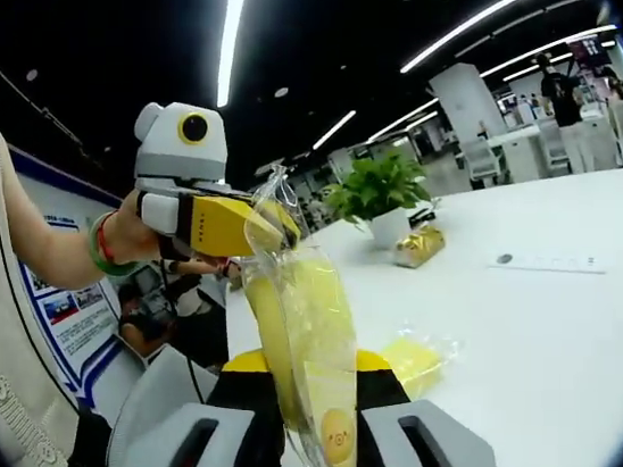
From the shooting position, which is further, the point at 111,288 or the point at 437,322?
the point at 111,288

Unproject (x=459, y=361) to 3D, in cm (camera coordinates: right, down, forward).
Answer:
(20.8, 17.7, 25.3)

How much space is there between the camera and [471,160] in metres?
2.71

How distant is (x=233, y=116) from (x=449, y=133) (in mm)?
4506

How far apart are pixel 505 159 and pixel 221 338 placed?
3.49 meters

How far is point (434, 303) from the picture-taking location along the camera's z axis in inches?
16.31

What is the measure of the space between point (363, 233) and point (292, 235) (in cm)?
121.2

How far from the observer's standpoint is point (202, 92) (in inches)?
96.47

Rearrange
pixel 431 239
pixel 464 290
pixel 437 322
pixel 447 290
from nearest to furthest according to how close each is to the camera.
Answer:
pixel 437 322
pixel 464 290
pixel 447 290
pixel 431 239

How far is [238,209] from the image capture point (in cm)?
10.3

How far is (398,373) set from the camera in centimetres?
25.6

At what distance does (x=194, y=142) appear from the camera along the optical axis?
0.17 m

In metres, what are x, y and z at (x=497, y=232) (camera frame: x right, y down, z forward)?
(0.507, -0.009, 0.512)

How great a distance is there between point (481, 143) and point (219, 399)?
354.3cm

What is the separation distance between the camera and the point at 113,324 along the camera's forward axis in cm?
148.3

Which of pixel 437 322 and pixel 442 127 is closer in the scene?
pixel 437 322

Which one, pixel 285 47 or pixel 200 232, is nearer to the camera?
pixel 200 232

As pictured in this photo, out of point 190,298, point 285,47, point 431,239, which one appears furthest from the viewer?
point 285,47

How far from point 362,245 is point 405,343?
30.14 inches

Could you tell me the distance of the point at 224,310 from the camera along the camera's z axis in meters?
1.21

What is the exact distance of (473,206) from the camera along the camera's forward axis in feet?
2.61

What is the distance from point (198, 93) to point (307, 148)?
374.4cm

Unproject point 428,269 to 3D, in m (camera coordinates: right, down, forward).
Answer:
(0.297, 0.090, 0.556)
